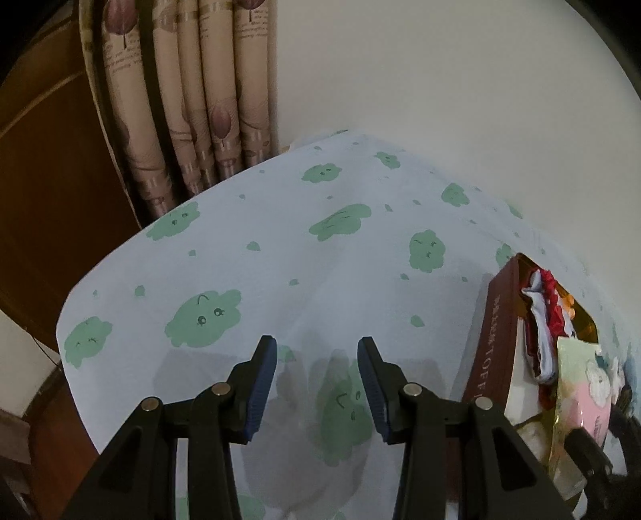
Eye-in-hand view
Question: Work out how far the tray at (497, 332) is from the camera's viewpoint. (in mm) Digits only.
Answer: 156

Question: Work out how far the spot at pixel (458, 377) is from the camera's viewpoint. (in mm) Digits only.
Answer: 162

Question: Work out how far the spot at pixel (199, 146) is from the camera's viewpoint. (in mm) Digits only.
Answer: 483

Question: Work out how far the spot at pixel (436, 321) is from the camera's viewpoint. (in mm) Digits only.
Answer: 193

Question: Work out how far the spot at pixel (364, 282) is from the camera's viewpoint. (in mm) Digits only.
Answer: 208

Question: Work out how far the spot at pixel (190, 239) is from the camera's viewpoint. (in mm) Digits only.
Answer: 214

